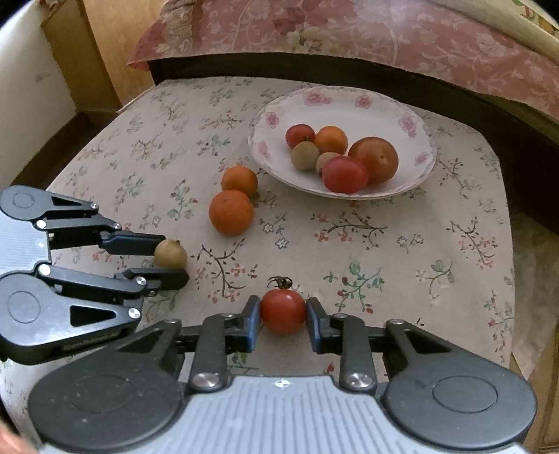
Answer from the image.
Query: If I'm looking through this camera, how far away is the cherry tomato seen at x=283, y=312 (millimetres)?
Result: I'd estimate 133 millimetres.
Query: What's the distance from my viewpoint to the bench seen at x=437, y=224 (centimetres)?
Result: 19.8 centimetres.
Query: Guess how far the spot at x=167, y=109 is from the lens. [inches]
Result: Roughly 13.7 inches from the viewpoint.
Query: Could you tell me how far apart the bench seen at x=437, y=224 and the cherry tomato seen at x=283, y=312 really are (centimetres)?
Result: Approximately 15.8 centimetres.
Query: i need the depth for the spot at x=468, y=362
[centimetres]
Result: Looks like 5.4 centimetres.
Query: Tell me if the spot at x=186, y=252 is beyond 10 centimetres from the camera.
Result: Yes
